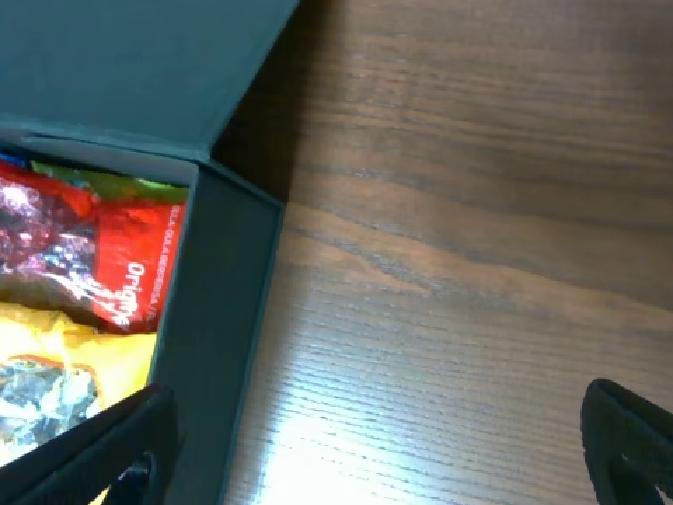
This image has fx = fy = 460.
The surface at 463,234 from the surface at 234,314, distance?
11.3 cm
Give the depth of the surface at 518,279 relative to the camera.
20.8 cm
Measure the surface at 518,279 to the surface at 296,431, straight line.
13.1 cm
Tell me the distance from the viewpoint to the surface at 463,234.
21.6 cm
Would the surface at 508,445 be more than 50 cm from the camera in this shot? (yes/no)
No
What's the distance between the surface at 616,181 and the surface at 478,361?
10.6 cm
